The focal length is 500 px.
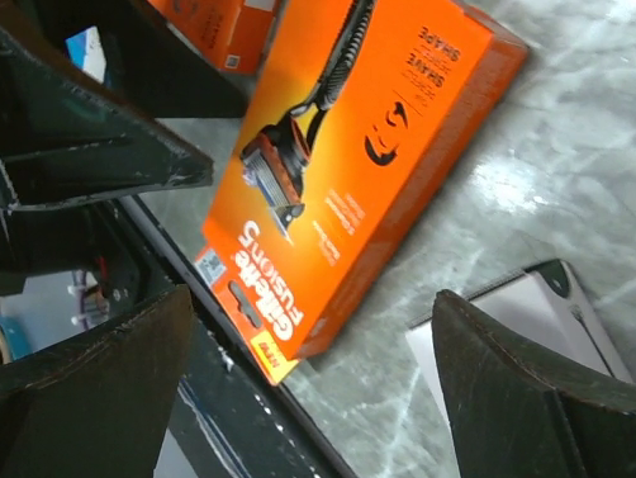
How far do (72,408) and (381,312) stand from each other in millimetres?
171

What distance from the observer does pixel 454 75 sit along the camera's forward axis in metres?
0.17

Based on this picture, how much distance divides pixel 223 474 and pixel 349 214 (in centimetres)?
24.2

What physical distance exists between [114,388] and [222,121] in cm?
23.7

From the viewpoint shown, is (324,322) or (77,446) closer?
(77,446)

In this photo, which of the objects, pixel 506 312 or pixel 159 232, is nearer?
pixel 506 312

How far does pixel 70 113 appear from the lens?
199 mm

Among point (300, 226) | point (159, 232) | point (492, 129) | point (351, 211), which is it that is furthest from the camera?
point (159, 232)

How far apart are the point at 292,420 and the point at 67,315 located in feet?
1.25

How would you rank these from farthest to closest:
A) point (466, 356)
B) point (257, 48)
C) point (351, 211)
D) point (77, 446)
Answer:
1. point (257, 48)
2. point (351, 211)
3. point (466, 356)
4. point (77, 446)

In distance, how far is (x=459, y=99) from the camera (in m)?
0.17

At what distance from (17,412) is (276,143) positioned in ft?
0.62

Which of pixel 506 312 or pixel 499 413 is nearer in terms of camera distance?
pixel 499 413

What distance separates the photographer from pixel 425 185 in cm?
19.6

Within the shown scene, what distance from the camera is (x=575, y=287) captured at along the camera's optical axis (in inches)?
6.64

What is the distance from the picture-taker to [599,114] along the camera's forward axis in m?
0.16

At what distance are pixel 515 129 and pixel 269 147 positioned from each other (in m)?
0.12

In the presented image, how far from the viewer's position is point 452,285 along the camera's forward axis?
0.21 m

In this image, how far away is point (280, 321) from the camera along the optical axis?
0.839ft

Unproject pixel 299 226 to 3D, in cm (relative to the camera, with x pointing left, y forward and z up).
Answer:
(0.9, 23.7, 0.6)

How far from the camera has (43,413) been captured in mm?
75

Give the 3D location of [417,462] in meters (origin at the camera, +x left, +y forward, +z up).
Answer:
(-0.047, 0.235, -0.106)

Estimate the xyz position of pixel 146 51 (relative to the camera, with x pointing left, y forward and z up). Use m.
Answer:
(0.094, 0.272, 0.103)
